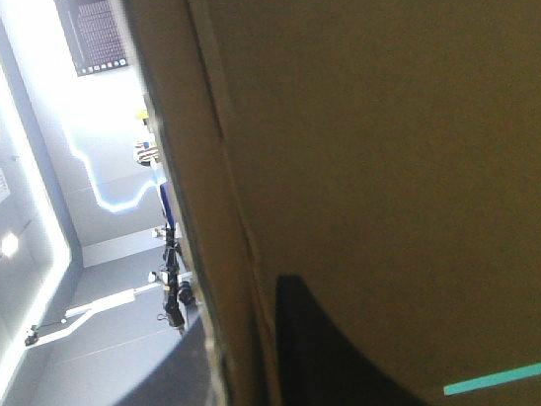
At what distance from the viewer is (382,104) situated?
0.415 feet

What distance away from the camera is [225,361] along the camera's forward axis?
0.081 metres

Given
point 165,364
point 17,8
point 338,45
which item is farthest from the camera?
point 17,8

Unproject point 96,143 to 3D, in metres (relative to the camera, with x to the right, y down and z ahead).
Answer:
(-1.320, -0.450, 3.657)

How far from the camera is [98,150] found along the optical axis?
3678mm

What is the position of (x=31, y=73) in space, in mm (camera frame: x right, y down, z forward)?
(-1670, -904, 3354)

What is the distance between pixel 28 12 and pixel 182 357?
12.390 ft

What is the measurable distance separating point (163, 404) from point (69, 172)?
153.37 inches

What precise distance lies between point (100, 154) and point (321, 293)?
381.2 cm

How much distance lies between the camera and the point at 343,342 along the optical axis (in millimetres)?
87

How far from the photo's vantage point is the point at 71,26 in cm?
291.0

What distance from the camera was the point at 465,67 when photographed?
12.8cm

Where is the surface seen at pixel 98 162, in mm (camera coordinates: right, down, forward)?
(-1321, -311, 3709)

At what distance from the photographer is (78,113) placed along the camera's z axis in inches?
139.29

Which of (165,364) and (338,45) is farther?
(338,45)

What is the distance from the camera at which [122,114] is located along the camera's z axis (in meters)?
3.645

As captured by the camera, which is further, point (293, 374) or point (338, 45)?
point (338, 45)

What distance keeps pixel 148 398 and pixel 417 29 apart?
10.5cm

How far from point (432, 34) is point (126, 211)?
3985mm

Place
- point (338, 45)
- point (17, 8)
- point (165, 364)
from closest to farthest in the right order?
point (165, 364) < point (338, 45) < point (17, 8)

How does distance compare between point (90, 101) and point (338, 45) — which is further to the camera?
point (90, 101)

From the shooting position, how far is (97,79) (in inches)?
137.85

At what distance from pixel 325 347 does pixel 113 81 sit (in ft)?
12.343
